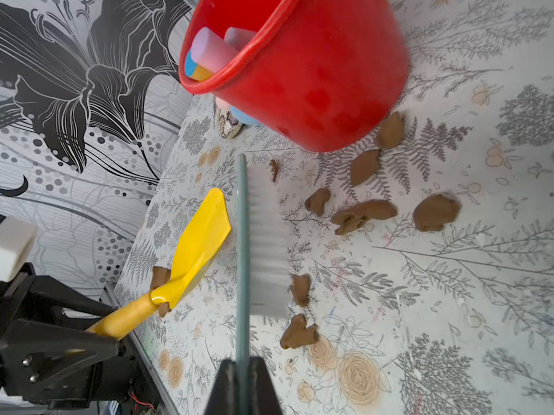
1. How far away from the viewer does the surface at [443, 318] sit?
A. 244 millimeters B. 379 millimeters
A
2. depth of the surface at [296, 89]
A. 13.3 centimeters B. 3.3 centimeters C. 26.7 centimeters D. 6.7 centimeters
C
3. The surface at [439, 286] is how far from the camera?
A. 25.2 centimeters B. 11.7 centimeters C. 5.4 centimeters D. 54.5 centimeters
A
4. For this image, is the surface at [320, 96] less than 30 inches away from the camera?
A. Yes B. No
A
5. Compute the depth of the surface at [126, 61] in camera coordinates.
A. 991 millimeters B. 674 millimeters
B
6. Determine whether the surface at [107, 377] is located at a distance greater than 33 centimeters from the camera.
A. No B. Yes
B
